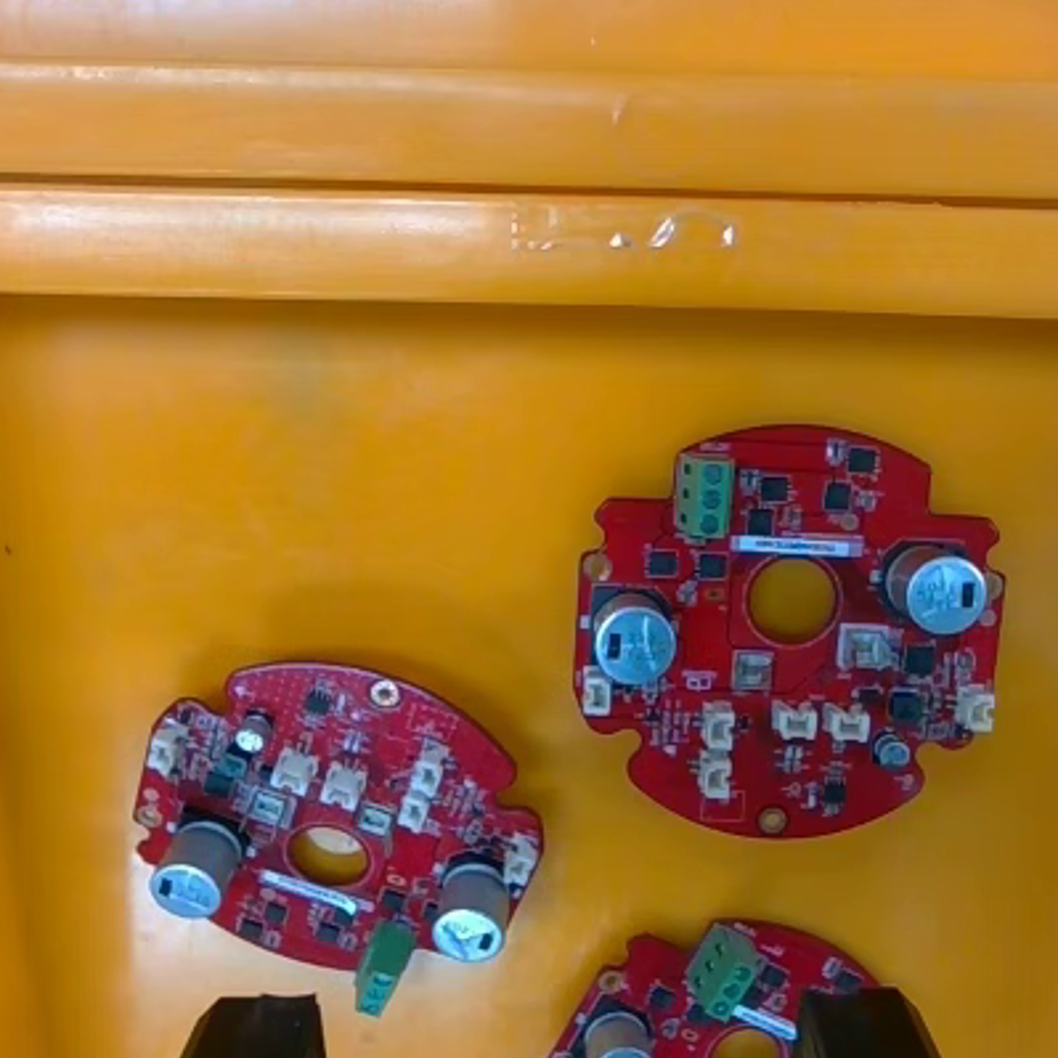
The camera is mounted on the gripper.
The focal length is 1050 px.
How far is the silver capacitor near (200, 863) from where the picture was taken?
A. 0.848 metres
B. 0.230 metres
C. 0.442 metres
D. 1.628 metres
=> B
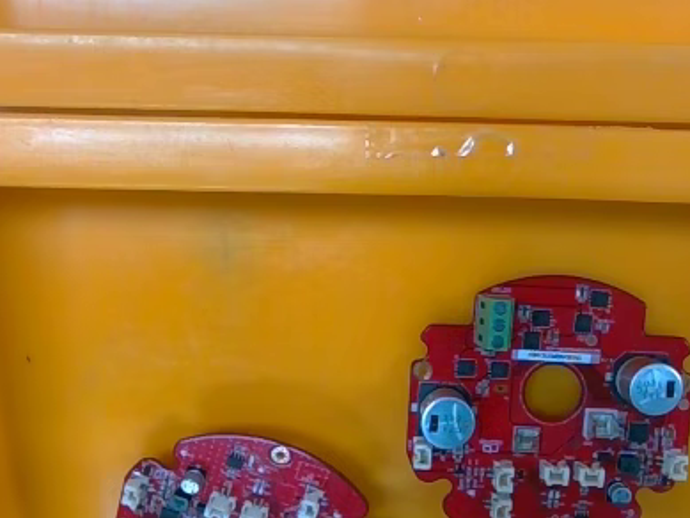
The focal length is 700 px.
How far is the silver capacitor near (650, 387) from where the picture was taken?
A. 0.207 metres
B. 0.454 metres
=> A
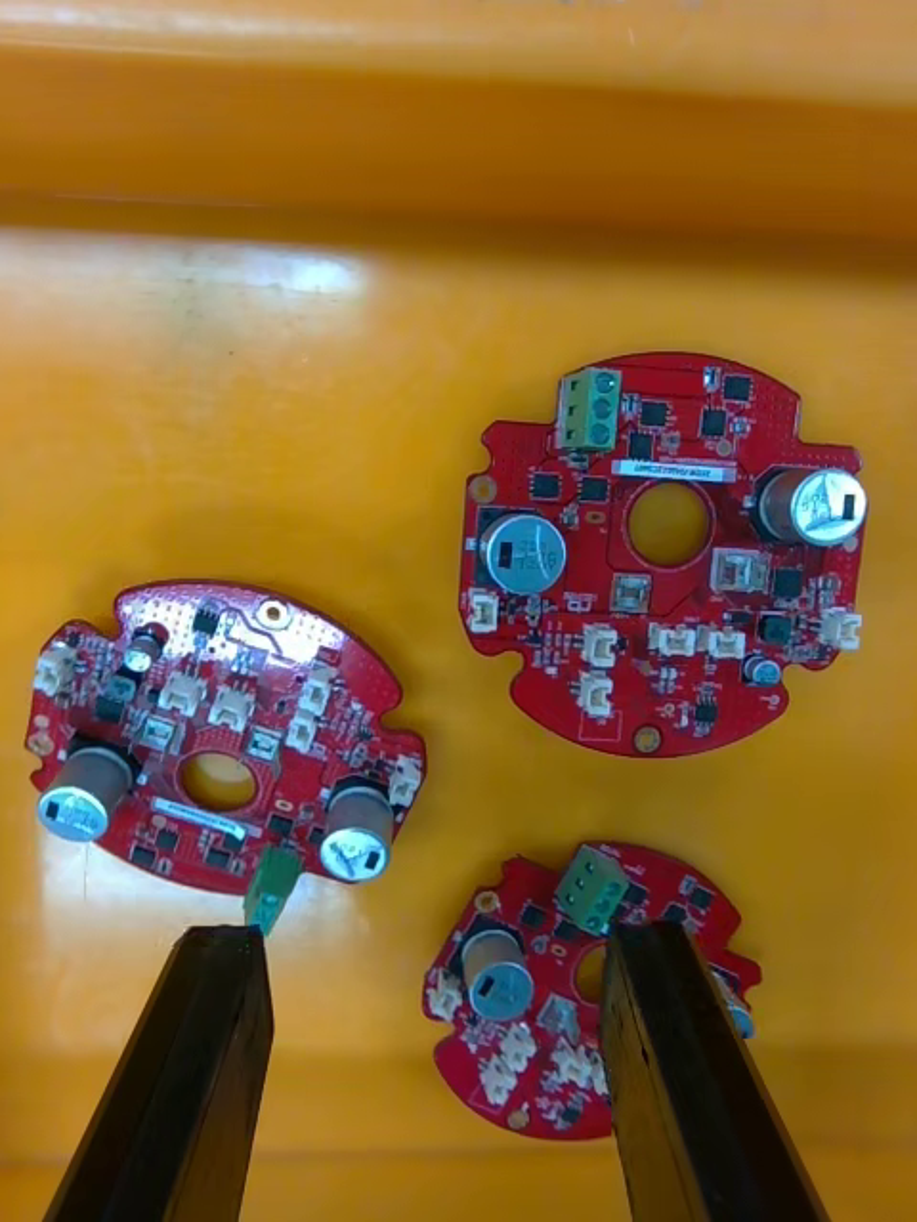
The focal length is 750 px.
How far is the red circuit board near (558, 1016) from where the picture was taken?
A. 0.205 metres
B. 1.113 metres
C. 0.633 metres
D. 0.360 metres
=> A
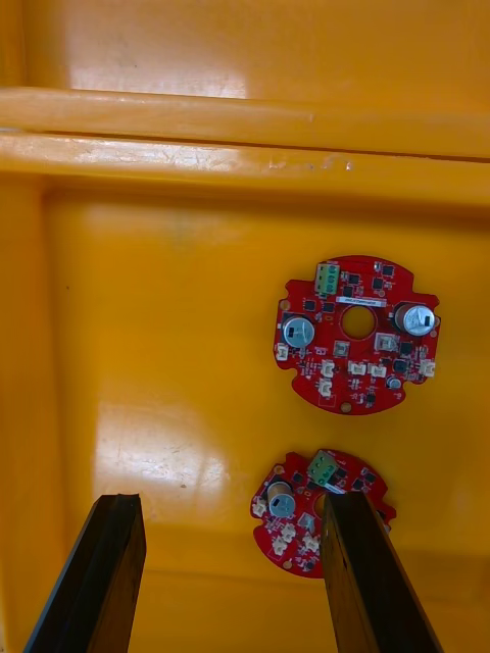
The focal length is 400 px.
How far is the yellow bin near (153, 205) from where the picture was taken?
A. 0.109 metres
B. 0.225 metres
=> B
